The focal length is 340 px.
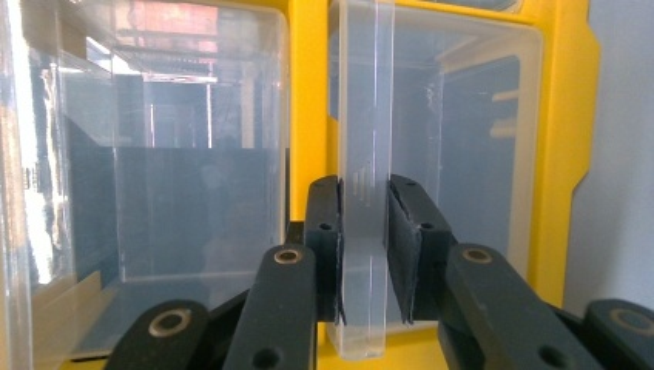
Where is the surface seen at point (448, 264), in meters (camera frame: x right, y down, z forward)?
(0.025, 0.016, 0.069)

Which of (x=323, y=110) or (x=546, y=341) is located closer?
(x=546, y=341)

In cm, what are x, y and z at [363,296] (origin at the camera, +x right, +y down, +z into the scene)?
(1.0, 3.0, 9.0)

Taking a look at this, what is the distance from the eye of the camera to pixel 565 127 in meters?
0.127

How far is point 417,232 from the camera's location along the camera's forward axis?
0.073 meters

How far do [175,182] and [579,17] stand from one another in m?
0.192

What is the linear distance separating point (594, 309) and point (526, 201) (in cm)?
8.3

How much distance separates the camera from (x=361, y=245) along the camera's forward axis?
0.292ft

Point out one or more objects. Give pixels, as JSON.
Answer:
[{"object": "clear drawer handle", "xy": [363, 154]}]

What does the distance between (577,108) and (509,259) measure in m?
0.064

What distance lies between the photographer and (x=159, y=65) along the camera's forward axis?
16.8cm

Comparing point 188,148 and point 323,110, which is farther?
point 188,148

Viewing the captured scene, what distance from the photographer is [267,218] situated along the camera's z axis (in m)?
0.189

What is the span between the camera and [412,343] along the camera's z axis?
100mm

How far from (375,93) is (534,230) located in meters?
0.094

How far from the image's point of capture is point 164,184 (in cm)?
17.5

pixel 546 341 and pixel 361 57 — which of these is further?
pixel 361 57

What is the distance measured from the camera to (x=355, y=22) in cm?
8.6
